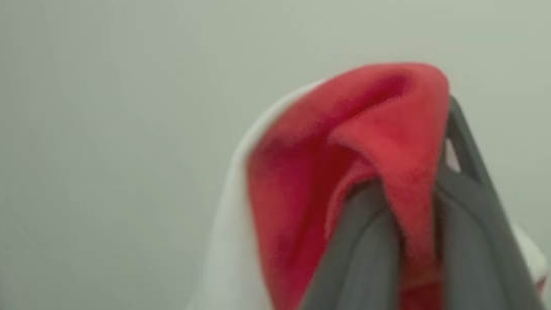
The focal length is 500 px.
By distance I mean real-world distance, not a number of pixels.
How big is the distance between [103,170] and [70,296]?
26.4 centimetres

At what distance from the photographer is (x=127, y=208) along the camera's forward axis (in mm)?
1003

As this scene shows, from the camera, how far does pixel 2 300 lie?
44.69 inches

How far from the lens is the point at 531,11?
2.245 ft

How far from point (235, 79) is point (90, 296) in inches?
20.21

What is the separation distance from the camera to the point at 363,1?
2.540ft

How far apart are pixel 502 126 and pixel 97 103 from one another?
69.9 cm

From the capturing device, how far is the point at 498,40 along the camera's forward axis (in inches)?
28.00

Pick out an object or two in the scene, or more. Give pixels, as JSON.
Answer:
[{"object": "hanging garment", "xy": [314, 165]}]

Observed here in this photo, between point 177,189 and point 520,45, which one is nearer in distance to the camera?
point 520,45

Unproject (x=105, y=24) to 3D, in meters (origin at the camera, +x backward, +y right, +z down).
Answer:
(-0.943, -0.281, -0.224)

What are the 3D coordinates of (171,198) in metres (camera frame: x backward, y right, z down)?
(-0.967, -0.176, 0.075)

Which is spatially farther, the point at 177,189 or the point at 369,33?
the point at 177,189

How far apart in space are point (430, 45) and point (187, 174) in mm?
478

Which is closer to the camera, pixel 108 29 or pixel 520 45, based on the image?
pixel 520 45

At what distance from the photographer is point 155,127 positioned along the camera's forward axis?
0.951 m

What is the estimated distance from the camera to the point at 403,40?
765 millimetres

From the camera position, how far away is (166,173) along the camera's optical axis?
96.1cm
